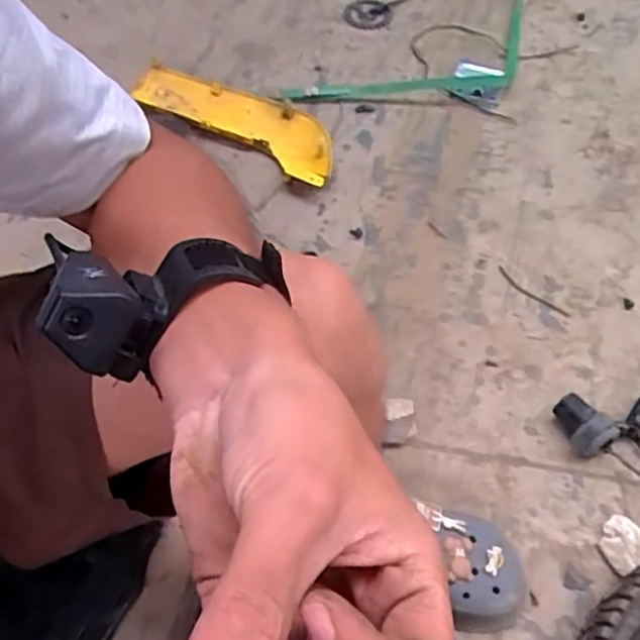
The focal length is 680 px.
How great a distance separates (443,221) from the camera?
937mm

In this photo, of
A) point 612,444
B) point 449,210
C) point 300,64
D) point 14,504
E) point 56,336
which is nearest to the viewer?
point 56,336

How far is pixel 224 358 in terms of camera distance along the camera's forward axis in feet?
0.789

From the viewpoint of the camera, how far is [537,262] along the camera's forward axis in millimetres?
908

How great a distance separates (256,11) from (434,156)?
43.1 centimetres

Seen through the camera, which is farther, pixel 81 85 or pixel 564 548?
pixel 564 548

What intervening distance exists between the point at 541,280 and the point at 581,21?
18.70 inches

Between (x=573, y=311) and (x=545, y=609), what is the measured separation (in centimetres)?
37.2

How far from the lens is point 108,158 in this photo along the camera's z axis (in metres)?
0.349

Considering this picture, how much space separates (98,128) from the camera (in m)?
0.339

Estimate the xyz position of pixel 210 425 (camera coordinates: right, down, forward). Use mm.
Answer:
(-37, 35, 227)

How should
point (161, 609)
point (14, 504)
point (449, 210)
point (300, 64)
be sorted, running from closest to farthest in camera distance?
point (14, 504) < point (161, 609) < point (449, 210) < point (300, 64)

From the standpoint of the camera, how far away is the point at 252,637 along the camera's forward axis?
163mm

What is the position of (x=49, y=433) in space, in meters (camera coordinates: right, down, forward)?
(-0.166, 0.070, 0.415)

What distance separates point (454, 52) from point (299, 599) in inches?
40.74

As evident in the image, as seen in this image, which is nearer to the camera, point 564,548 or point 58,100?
point 58,100

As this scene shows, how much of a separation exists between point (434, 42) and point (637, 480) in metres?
0.714

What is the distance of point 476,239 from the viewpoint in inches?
36.47

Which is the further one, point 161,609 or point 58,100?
point 161,609

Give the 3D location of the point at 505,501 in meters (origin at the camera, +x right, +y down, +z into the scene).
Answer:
(0.208, 0.204, 0.759)

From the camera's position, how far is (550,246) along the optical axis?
2.988 feet

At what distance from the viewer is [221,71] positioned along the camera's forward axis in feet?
3.530

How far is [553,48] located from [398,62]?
0.822ft
